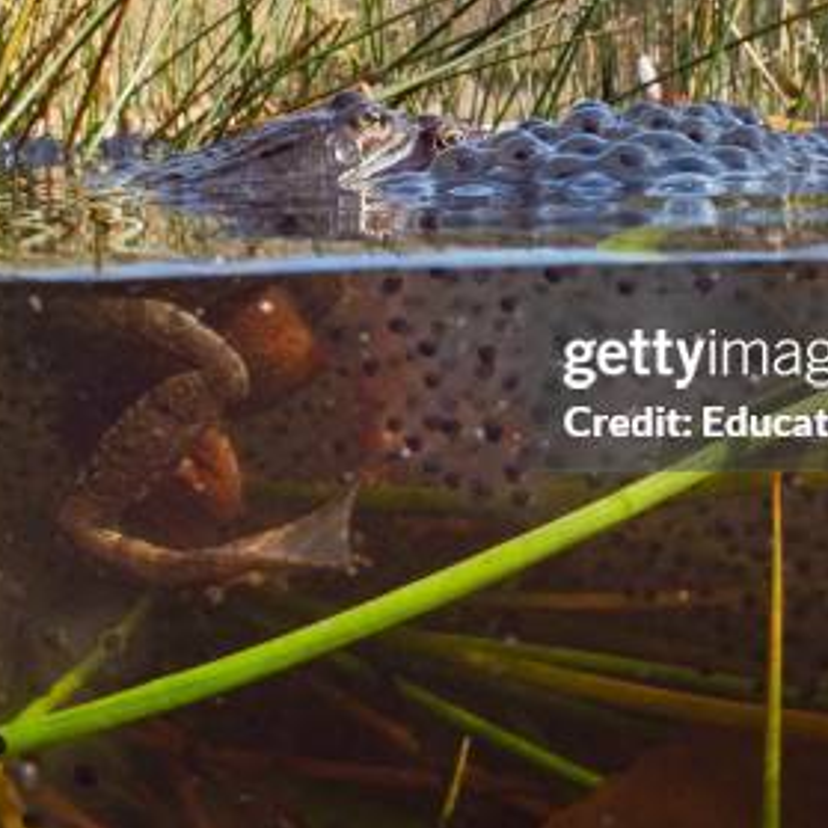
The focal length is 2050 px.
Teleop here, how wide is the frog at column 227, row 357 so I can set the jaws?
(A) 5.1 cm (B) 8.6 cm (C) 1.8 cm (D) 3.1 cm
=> A
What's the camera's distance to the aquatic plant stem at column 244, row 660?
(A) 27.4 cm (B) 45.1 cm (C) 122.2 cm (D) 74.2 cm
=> B
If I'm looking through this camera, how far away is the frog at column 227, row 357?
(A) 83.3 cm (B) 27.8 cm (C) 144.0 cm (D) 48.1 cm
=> D
